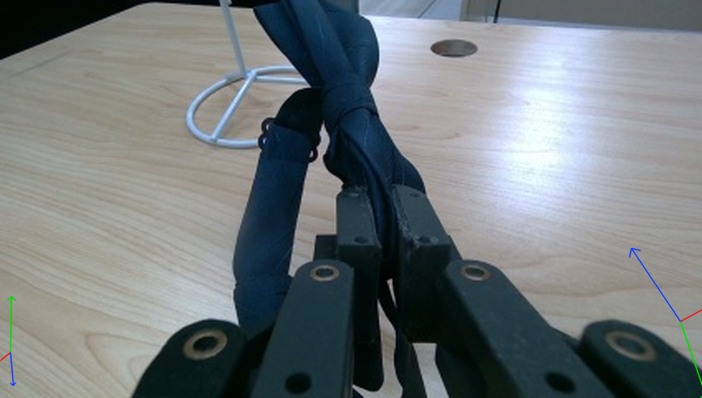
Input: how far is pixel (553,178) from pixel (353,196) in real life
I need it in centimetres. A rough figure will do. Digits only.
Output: 19
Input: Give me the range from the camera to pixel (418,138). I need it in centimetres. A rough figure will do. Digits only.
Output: 27
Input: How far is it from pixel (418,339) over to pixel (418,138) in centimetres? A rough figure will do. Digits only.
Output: 21
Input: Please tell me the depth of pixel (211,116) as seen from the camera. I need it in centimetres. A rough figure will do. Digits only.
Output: 32
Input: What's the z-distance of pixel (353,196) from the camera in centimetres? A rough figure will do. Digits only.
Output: 10
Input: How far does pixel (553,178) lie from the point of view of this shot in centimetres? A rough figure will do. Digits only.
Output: 23
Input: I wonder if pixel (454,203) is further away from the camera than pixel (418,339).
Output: yes
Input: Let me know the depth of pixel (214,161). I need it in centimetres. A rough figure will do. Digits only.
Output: 27
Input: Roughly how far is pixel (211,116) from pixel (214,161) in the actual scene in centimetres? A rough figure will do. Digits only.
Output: 7
